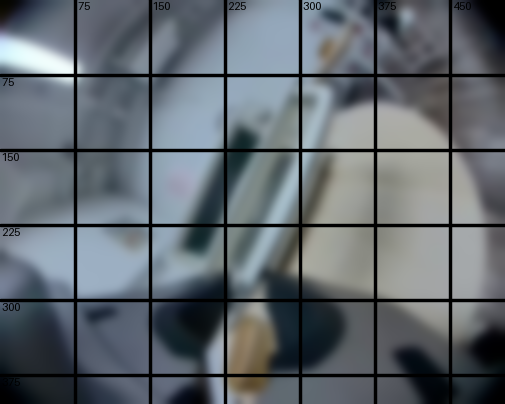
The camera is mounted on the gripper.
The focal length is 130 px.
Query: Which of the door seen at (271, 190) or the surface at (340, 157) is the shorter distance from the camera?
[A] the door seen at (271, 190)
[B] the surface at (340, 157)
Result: [B]
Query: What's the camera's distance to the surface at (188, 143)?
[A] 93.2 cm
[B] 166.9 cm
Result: [B]
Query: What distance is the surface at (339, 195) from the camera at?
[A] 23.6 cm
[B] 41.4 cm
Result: [A]
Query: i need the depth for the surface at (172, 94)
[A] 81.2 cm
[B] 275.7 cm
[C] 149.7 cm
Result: [C]
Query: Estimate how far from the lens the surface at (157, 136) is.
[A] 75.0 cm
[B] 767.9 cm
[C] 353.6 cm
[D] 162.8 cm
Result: [D]
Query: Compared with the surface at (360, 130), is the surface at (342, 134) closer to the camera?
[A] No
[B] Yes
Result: [A]
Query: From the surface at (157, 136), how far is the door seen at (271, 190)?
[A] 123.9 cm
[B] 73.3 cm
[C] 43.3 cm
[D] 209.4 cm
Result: [D]
